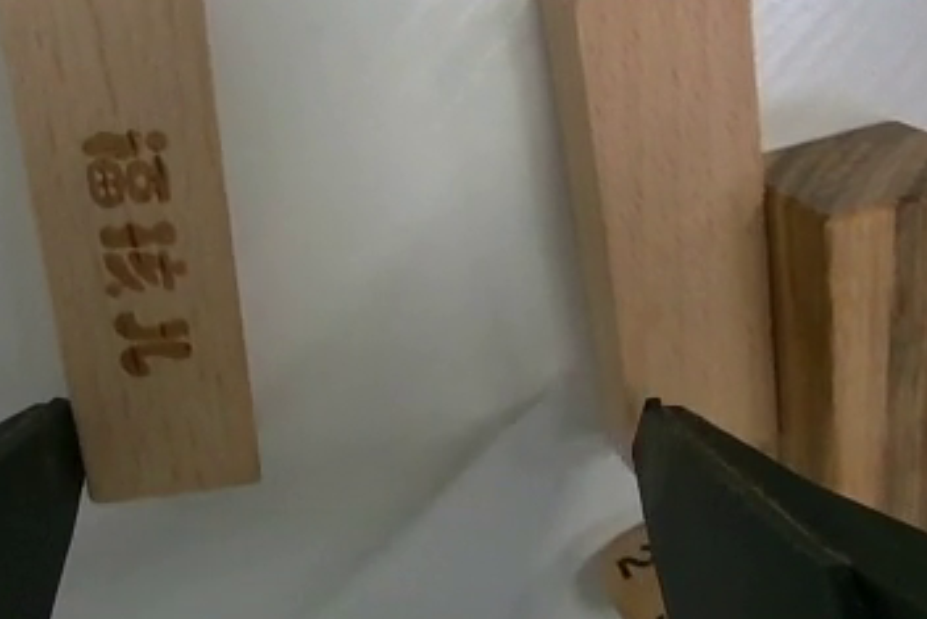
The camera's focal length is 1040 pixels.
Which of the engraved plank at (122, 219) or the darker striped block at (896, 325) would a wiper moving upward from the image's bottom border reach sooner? The darker striped block.
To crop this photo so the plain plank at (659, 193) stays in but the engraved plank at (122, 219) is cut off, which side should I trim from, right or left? Left.
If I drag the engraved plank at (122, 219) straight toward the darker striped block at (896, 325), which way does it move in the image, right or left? Right.
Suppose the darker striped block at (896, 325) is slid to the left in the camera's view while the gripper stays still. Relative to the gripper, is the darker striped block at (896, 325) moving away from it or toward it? Toward it.
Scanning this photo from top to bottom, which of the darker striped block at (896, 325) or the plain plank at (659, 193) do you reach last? The darker striped block.
